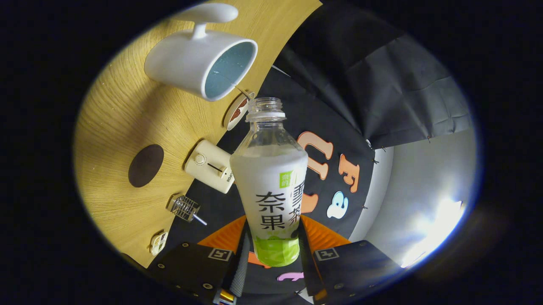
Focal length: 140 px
Say how far point (x=350, y=195) is from point (x=202, y=195). Answer in centimeters. Answer in JSON.
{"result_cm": 98.7}
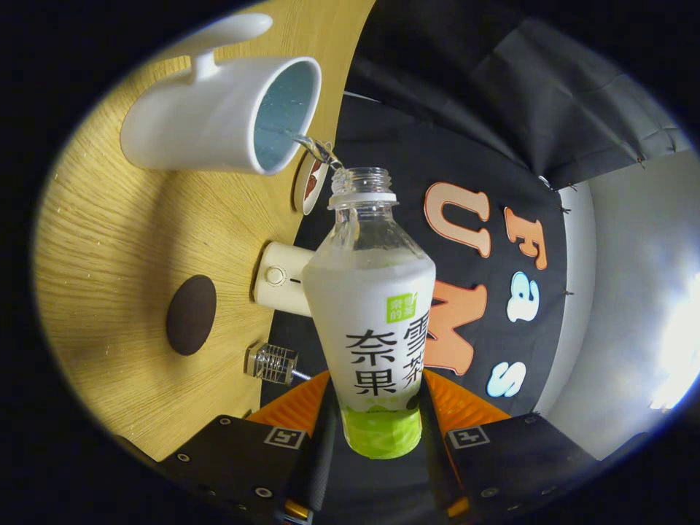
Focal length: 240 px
Say how far point (x=452, y=163) is from the juice bottle seen at (x=373, y=321). Answer in centimeters. Answer in JSON.
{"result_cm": 90.2}
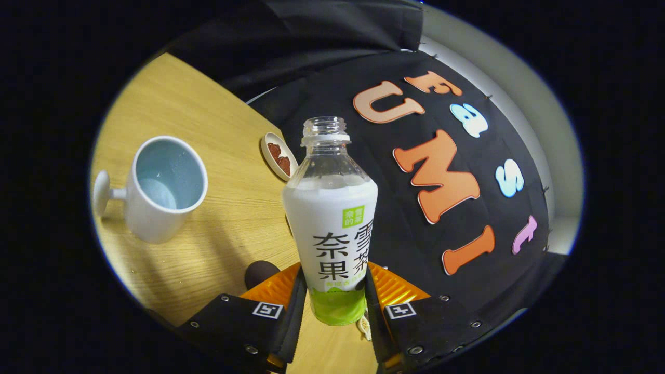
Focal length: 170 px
Say how far the wooden table seen at (x=228, y=218) is from the black cloth wall seen at (x=457, y=223). Answer in centimeters. Answer in JSON.
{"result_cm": 66.0}
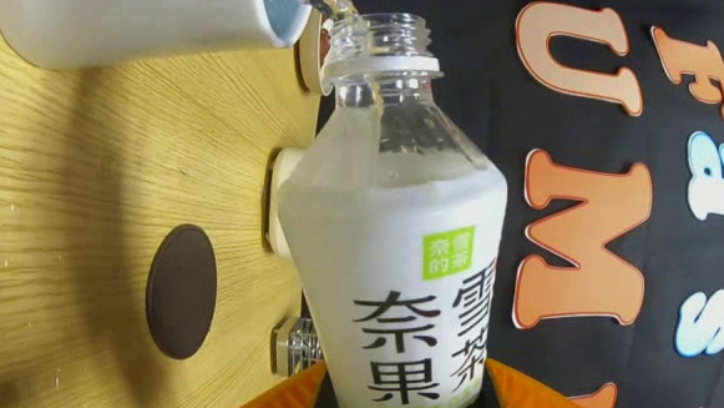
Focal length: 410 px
Say how far point (x=685, y=283) is from point (x=699, y=4). Answer in centimeters. Answer in JSON.
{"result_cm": 79.9}
